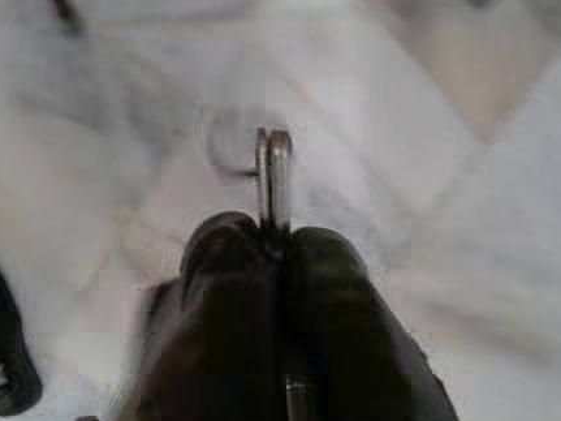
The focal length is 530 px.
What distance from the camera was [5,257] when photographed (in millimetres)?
592

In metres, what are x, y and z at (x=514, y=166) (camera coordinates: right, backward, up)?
(0.277, -0.641, 0.053)

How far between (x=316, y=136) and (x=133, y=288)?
0.284m

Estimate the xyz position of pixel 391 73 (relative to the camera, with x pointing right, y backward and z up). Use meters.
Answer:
(0.128, -0.624, 0.161)

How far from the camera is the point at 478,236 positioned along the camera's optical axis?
64.4cm

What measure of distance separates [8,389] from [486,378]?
1.870 feet

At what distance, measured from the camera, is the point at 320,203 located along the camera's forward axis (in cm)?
62.7

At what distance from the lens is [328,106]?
621 mm

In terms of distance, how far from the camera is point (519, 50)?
0.633m

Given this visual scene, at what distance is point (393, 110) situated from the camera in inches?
24.67

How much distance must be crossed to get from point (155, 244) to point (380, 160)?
28.6 centimetres

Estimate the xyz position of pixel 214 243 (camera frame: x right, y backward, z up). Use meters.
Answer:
(-0.011, -0.082, -0.005)

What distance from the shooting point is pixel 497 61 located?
0.632 metres

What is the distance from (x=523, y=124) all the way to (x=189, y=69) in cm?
40.1

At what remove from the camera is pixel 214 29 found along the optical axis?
0.601 metres

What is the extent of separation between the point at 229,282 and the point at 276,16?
0.587 metres

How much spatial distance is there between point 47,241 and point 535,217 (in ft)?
1.923

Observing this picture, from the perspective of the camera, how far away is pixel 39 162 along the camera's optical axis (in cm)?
59.0
